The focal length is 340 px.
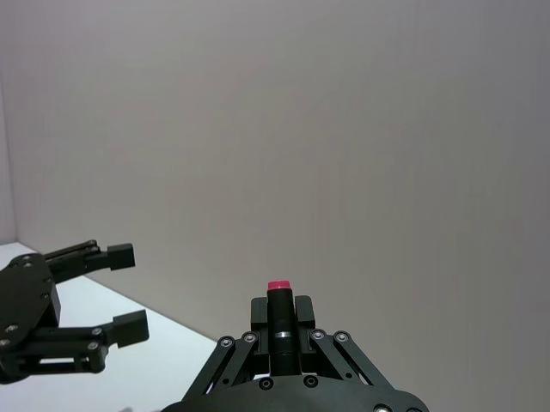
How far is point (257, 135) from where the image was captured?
14.41 inches

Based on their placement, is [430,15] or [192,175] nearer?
[430,15]

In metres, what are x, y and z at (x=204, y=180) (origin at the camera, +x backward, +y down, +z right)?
(-0.420, -0.032, -0.086)

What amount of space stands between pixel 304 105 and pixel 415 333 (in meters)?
0.24

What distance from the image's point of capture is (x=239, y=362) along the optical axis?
0.13 m

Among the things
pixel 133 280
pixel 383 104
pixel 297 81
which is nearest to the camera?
pixel 383 104

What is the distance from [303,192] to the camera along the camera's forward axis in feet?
1.15

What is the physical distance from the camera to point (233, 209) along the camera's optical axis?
402 mm

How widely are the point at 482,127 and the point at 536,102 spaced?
0.116 ft

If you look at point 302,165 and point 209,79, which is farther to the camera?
point 209,79

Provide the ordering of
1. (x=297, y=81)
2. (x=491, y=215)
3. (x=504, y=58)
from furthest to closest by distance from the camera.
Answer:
(x=297, y=81)
(x=491, y=215)
(x=504, y=58)

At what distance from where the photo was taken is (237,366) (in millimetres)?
124

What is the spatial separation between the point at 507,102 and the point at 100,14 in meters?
0.52

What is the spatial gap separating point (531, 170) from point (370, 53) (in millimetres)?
155

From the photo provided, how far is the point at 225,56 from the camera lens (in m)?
0.37

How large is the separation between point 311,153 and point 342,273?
125mm

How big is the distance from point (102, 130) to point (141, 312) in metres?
0.41

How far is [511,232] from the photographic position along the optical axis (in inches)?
10.19

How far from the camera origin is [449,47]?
0.849 ft

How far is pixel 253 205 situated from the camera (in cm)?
38.7

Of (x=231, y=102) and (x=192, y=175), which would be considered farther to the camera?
(x=192, y=175)

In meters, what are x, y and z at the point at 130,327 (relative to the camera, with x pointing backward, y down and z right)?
(-0.200, 0.072, -0.085)

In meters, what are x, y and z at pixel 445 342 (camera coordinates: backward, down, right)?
(-0.300, 0.122, 0.154)
